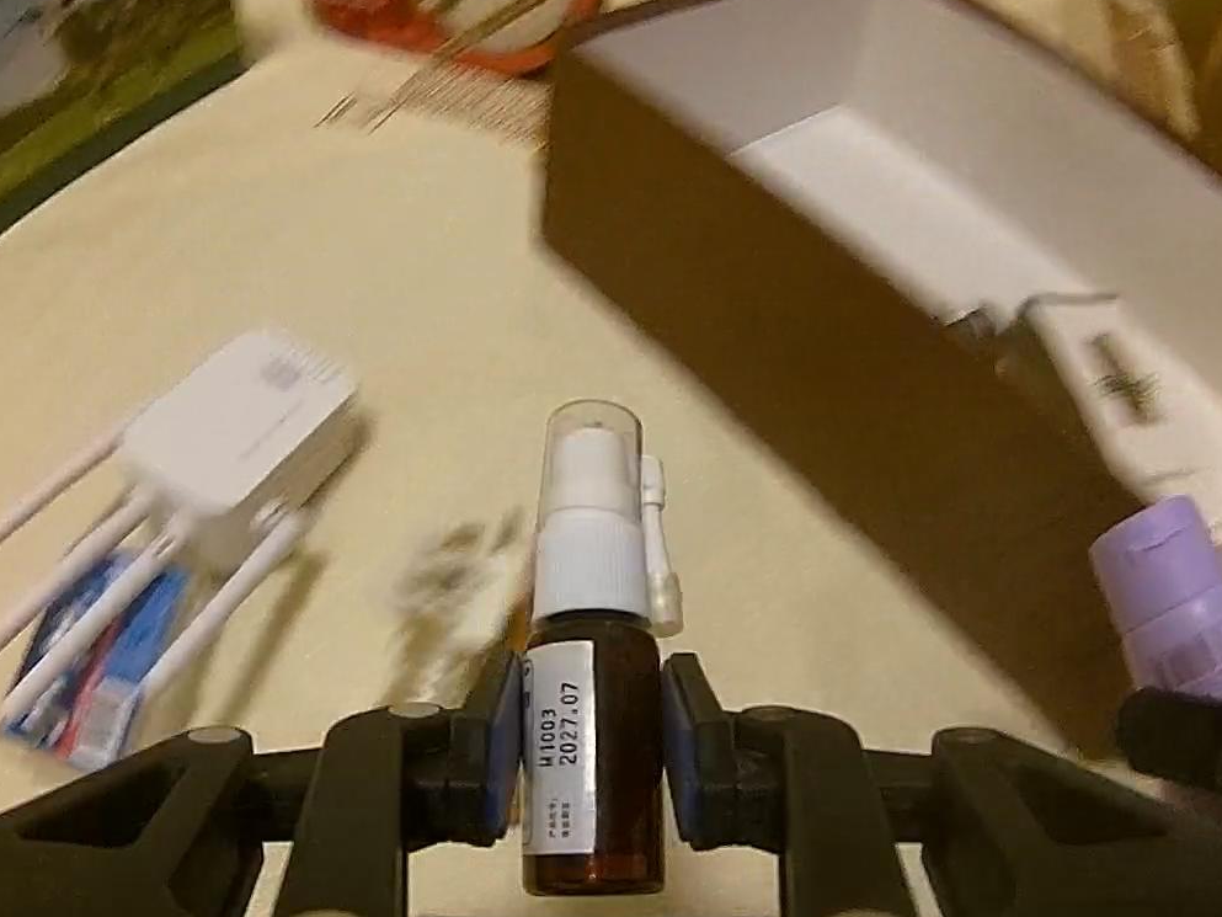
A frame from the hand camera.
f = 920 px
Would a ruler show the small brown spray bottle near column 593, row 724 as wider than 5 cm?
no
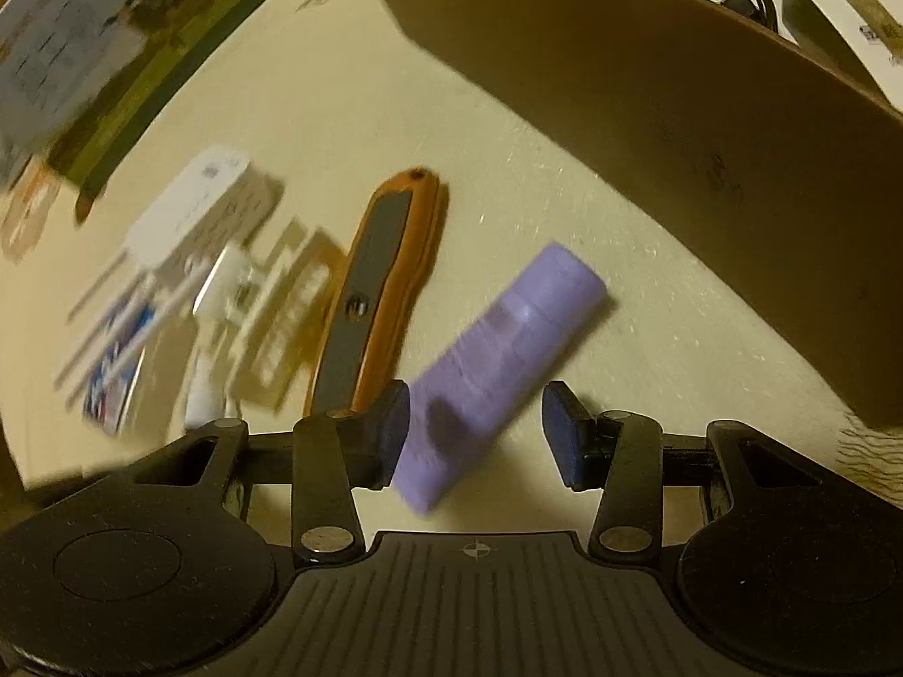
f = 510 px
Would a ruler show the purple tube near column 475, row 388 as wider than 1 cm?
yes
